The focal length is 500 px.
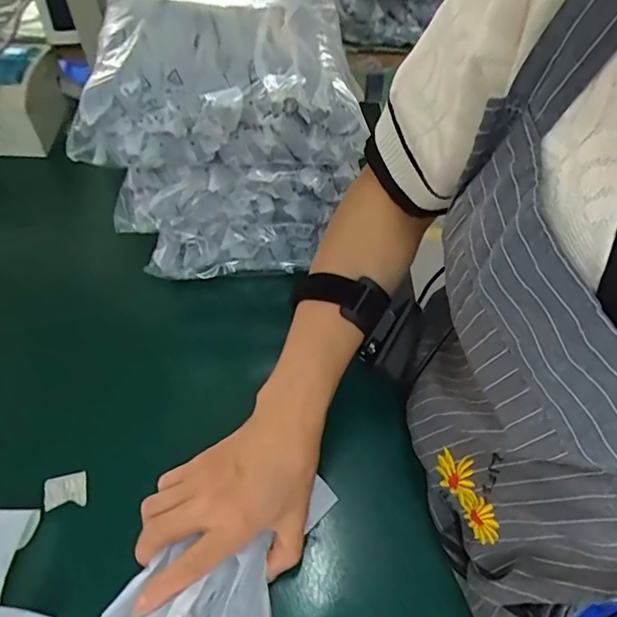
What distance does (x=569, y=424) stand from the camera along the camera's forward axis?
20.9cm

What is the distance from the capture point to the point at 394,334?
0.386 meters

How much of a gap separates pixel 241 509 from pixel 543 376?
204mm

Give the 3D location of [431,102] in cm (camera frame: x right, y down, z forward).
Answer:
(7.2, -11.7, 30.1)

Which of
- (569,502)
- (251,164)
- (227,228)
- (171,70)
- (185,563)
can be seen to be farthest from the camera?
(227,228)

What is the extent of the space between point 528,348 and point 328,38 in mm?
342

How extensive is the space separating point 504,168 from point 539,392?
105 millimetres

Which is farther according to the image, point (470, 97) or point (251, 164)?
point (251, 164)

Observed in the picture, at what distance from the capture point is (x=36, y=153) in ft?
2.218

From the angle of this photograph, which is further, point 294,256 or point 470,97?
point 294,256

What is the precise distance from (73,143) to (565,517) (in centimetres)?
40.3

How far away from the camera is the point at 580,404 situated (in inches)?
8.07

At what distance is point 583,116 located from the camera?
20.3 centimetres

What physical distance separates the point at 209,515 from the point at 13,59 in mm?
588

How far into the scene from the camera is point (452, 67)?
0.927ft

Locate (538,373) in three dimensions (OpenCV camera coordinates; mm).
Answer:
(105, 30, 218)

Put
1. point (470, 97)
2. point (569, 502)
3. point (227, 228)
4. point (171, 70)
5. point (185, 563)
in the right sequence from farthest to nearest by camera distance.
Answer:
point (227, 228) → point (171, 70) → point (185, 563) → point (470, 97) → point (569, 502)

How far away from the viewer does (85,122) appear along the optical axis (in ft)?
1.278

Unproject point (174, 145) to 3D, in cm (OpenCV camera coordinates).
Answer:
(-10.0, -12.1, 41.0)

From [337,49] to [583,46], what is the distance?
0.899 feet

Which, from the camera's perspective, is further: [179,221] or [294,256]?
[294,256]

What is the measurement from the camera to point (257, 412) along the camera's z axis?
1.125 ft

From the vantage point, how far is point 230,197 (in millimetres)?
458
